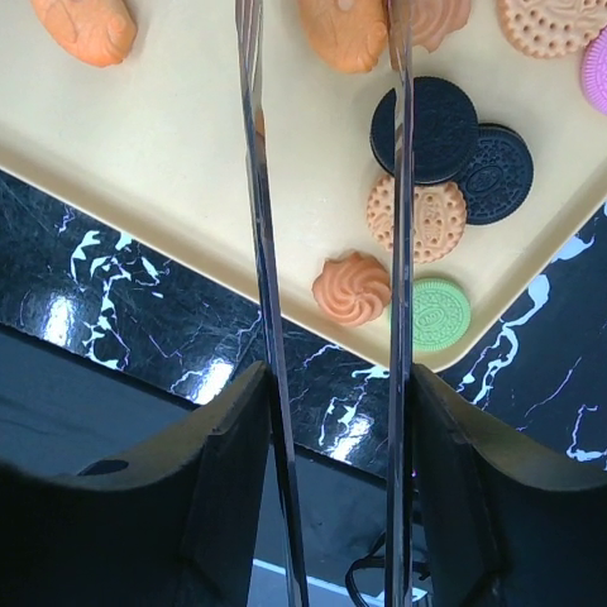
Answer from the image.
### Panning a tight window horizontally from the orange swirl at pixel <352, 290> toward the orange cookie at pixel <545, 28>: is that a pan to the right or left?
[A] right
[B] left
[A] right

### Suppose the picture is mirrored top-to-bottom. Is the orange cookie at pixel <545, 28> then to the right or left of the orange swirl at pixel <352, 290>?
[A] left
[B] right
[B] right

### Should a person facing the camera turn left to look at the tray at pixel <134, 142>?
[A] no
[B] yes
[A] no

